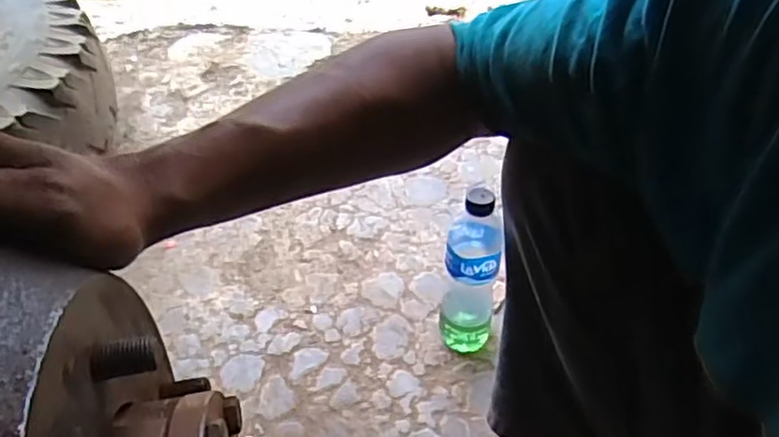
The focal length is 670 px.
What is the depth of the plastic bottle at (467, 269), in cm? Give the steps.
Edge pixels: (481, 186), (462, 353)
Real span ≈ 20.7 cm
Span in pixels = √((481 - 462)² + (353 - 186)²) = 168 px
Depth = focal length × real span / span in pixels = 670 × 20.7 / 168 = 82.6 cm
